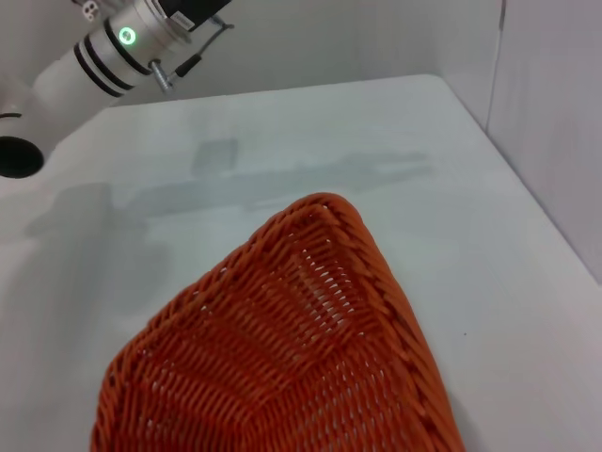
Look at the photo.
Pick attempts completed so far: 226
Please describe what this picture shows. The picture shows an empty reddish-orange woven basket on a white surface enclosed by pale walls, with part of a white and black robotic arm at the upper left.
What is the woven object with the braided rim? It is a reddish-orange wicker basket.
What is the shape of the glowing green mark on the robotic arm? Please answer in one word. Circular
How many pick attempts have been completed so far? 226 pick attempts
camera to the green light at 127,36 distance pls It's 45.5 cm away.
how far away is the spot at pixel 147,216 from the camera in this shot Roughly 60.4 cm from the viewpoint.
